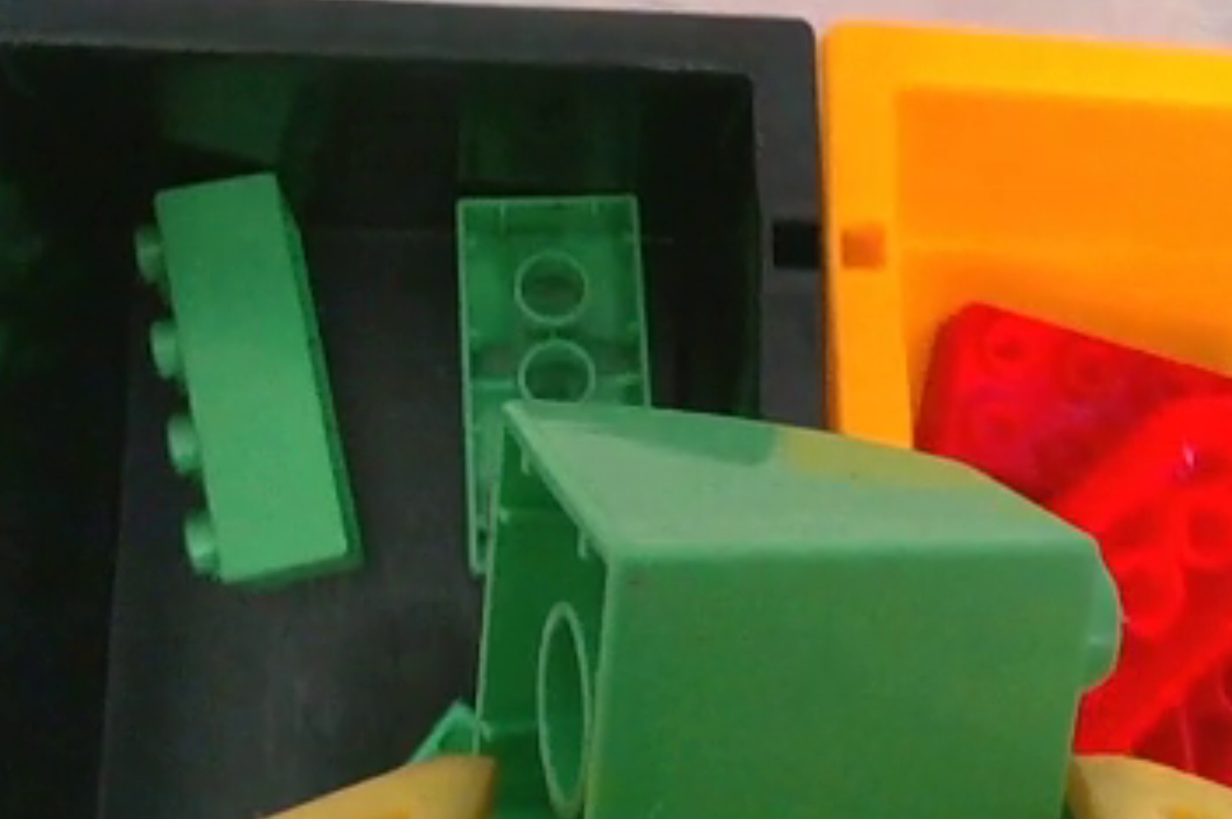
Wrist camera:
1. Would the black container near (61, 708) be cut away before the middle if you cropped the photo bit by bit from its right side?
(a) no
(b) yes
(a) no
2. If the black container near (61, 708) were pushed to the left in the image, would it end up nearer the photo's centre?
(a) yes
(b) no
(b) no
